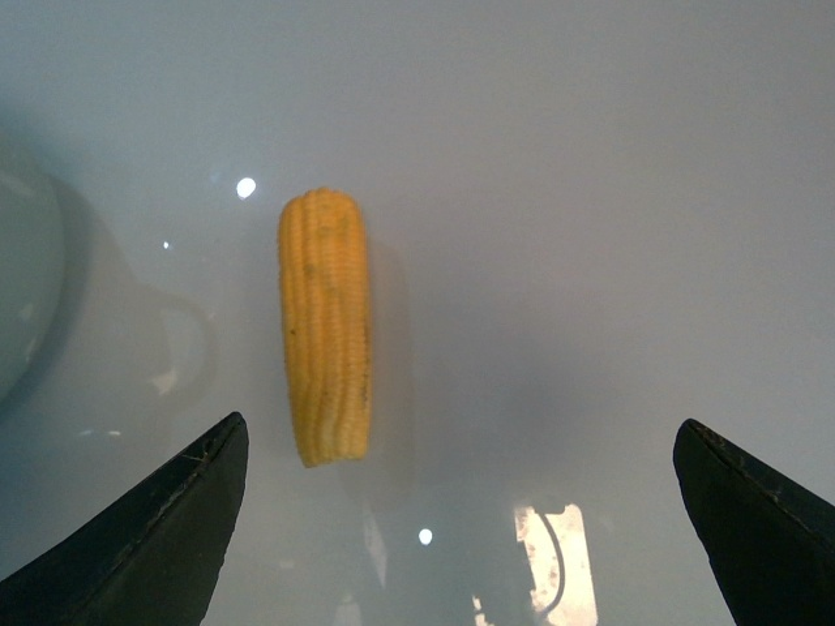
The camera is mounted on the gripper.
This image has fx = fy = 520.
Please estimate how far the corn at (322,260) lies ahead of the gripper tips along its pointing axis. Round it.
7 in
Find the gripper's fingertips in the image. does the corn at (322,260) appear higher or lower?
higher
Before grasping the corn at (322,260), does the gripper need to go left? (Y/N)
Y
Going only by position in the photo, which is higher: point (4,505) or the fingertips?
the fingertips
